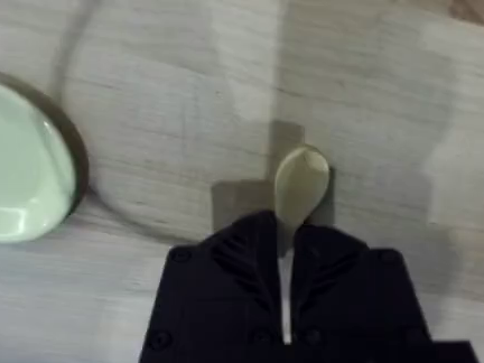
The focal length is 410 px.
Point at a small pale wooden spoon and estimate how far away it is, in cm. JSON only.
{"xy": [303, 171], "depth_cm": 18.7}
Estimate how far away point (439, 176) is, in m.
0.200
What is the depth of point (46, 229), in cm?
19.1
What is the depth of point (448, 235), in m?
0.215
